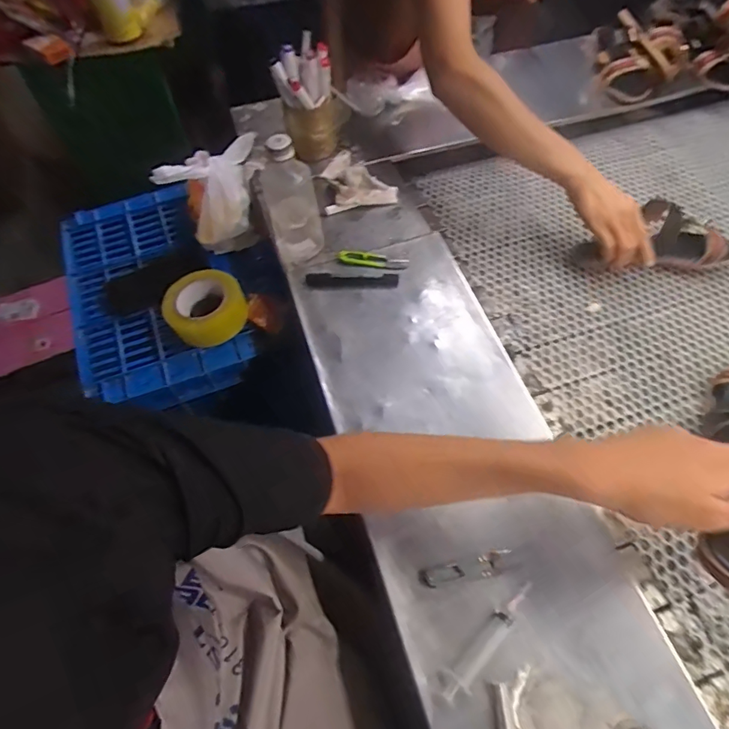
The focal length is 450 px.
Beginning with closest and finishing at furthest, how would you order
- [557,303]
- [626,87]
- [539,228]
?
[557,303] → [539,228] → [626,87]

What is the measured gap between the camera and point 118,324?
0.73 m

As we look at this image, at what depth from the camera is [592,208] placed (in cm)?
62.9

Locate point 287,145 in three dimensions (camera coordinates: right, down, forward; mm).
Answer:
(-91, -259, 530)

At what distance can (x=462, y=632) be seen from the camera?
44.2 cm

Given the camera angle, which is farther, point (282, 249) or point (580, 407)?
point (282, 249)

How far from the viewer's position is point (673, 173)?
80.6 centimetres

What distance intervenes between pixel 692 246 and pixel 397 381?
0.56m

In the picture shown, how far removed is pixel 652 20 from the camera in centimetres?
85.1

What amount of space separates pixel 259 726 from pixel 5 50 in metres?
1.50

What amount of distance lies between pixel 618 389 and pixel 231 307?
57.2cm

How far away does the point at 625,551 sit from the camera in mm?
498

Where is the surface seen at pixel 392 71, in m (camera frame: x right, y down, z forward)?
(0.053, -0.555, 0.844)

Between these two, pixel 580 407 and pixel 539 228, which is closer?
pixel 580 407

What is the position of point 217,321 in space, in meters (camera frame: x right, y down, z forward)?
(-0.230, -0.068, 0.699)

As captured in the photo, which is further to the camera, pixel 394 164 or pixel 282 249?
pixel 394 164

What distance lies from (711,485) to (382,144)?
756mm

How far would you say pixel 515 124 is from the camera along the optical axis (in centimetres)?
63.9

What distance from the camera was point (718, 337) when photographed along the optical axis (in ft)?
2.08

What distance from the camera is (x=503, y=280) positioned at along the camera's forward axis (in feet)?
2.27

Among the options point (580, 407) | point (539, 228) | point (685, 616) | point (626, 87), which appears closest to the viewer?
point (685, 616)

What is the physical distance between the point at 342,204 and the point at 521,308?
1.056ft

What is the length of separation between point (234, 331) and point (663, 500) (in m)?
0.60
